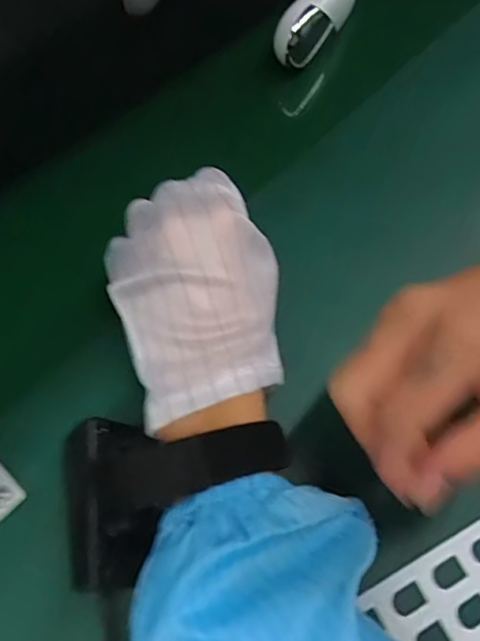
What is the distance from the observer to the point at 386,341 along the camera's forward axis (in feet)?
0.748

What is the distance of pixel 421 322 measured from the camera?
0.222 meters

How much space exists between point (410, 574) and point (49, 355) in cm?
50.5

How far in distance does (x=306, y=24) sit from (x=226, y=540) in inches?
15.53

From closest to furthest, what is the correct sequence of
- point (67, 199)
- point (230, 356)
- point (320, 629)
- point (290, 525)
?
point (320, 629) → point (290, 525) → point (230, 356) → point (67, 199)

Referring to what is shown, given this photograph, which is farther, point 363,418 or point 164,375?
point 164,375

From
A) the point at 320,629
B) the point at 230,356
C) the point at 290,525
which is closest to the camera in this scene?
the point at 320,629

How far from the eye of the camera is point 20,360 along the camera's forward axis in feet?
2.133

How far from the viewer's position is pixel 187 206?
10.43 inches

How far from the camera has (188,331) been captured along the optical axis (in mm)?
257

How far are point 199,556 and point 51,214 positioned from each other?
509 millimetres

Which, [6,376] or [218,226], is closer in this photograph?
[218,226]

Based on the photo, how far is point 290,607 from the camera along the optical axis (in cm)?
19.1

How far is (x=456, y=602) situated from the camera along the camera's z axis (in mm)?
257

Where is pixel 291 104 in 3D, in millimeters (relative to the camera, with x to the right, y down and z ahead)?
(46, -194, 479)

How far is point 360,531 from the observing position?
229 millimetres

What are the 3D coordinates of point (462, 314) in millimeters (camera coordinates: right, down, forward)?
(86, -3, 214)

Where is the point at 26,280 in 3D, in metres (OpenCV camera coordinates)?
(-0.252, -0.047, 0.639)

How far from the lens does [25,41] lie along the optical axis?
4.006 ft

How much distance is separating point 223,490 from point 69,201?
47.7 cm

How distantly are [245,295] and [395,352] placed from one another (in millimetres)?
77

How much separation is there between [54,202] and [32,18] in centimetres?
81.9

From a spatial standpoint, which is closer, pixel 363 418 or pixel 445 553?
pixel 363 418
